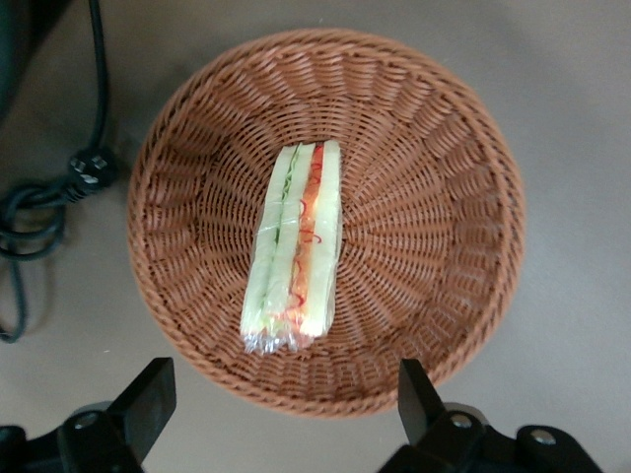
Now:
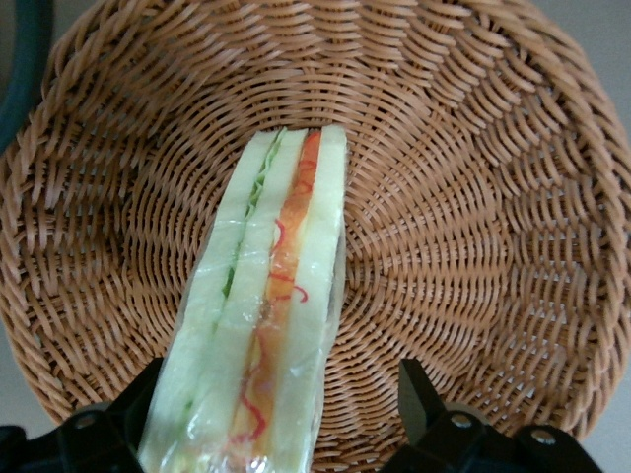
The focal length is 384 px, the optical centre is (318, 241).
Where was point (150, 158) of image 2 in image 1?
[213, 167]
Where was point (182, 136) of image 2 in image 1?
[234, 152]
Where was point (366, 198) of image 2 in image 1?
[355, 184]
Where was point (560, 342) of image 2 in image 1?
[482, 267]
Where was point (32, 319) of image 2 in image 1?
[151, 273]
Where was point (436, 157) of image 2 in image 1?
[398, 154]
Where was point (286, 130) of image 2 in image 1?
[302, 145]
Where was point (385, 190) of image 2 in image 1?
[367, 178]
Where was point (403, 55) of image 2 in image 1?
[372, 93]
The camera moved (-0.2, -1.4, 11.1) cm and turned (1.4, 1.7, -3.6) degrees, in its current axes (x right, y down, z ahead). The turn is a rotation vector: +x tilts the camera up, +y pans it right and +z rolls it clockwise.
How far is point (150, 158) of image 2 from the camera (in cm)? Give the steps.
Same point in image 1: (213, 167)
Lens distortion: small
With the camera's turn undone = (213, 167) rotated by (-1.4, -1.7, 3.6) degrees = (206, 169)
Parallax in x = 206 - 150 = 56 px
Pixels from centre = 206 - 318 = -112 px
Depth = (focal length * move right - pixels from centre * move ahead) / parallax = (384 * (-0.2) - (-112) * 11.1) / 56 = (-76.8 - (-1243.2)) / 56 = 1166.4 / 56 = 20.8 cm
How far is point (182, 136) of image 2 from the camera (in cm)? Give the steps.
Same point in image 1: (234, 152)
Lens distortion: small
With the camera's turn undone = (234, 152) rotated by (-1.4, -1.7, 3.6) degrees = (228, 156)
Parallax in x = 228 - 182 = 46 px
Pixels from centre = 228 - 318 = -90 px
Depth = (focal length * move right - pixels from centre * move ahead) / parallax = (384 * (-0.2) - (-90) * 11.1) / 46 = (-76.8 - (-999)) / 46 = 922.2 / 46 = 20.0 cm
